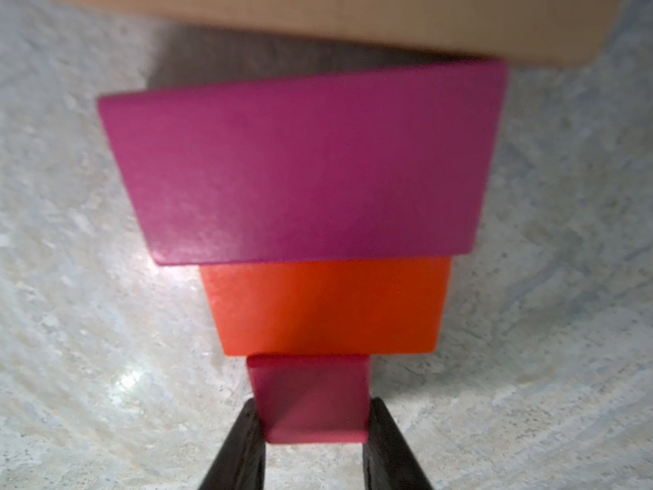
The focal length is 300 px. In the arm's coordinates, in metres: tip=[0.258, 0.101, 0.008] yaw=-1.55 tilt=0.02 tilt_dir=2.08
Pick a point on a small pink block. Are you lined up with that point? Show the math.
Small pink block: pixel (309, 400)
Where the gripper would land: (311, 438)
Offset right in the image: about -0.001 m
Offset up in the image: about 0.020 m
Image right, in the arm's axes = (cos(yaw), sin(yaw)) = (cos(-1.55), sin(-1.55)) = (0.021, -1.000)
Image up, in the arm's axes = (-sin(yaw), cos(yaw)) = (1.000, 0.021)
Move = offset right * image right + offset up * image up = -0.001 * (0.021, -1.000) + 0.020 * (1.000, 0.021) = (0.020, 0.001) m
Target = tip + move = (0.258, 0.101) + (0.020, 0.001) = (0.278, 0.102) m
Length of the move = sqrt(0.020^2 + 0.001^2) = 0.02002 m
Lined up (within 0.02 m)? 0.02002 >= 0.02, so no
